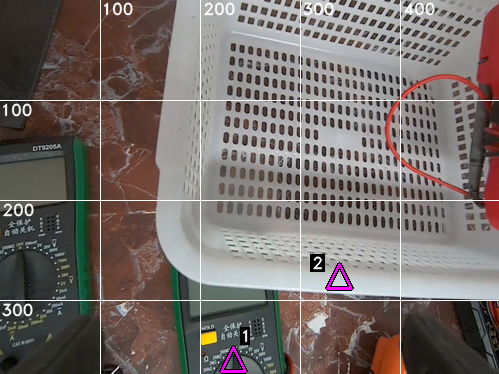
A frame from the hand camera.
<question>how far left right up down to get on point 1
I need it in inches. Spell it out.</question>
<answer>left one inch, down six inches</answer>
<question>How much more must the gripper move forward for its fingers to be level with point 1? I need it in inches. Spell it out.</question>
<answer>three inches</answer>
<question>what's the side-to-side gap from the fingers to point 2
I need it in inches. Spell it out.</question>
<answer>right two inches</answer>
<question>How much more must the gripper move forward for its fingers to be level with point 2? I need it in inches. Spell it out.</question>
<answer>three inches</answer>
